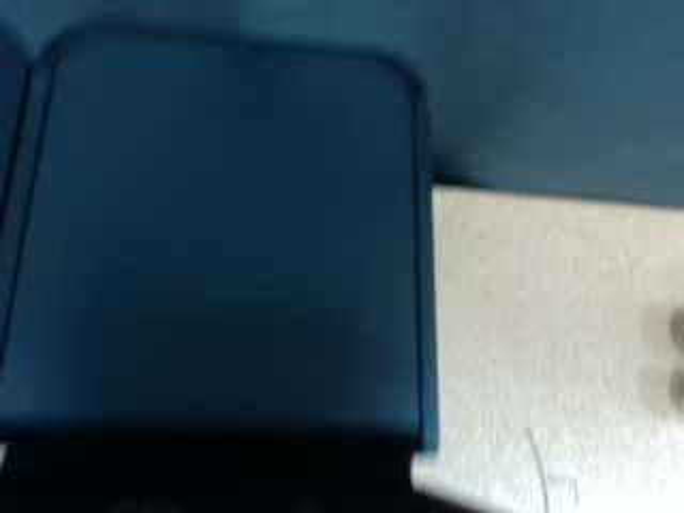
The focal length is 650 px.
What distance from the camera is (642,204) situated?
0.563m

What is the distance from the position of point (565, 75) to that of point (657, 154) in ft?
0.384

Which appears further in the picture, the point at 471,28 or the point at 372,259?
the point at 471,28

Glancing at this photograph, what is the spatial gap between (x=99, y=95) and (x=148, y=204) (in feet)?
0.121

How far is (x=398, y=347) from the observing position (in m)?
0.185

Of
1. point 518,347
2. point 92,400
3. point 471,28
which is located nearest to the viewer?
point 92,400

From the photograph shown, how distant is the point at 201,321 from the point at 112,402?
1.18 inches

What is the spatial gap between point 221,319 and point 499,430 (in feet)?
1.181

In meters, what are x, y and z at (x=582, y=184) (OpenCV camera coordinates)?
(0.183, -0.056, 0.523)

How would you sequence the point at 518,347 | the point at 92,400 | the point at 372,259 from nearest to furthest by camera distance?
the point at 92,400 → the point at 372,259 → the point at 518,347

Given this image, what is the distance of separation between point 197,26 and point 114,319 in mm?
233

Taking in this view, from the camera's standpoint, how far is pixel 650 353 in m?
0.527

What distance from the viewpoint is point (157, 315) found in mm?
177

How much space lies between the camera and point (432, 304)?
0.192m

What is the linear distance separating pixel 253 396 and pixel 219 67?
100 millimetres

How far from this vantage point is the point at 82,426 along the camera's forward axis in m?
0.166

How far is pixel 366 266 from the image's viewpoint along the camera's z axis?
19.1cm

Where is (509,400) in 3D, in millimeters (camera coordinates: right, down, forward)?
(119, 110, 497)

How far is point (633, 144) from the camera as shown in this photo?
43.2 centimetres

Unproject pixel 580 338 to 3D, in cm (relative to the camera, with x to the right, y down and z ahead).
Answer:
(18.1, 6.6, 52.2)

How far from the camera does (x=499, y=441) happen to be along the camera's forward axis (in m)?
0.487

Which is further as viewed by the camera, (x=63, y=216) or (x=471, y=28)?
(x=471, y=28)

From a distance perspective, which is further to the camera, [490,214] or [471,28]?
[490,214]
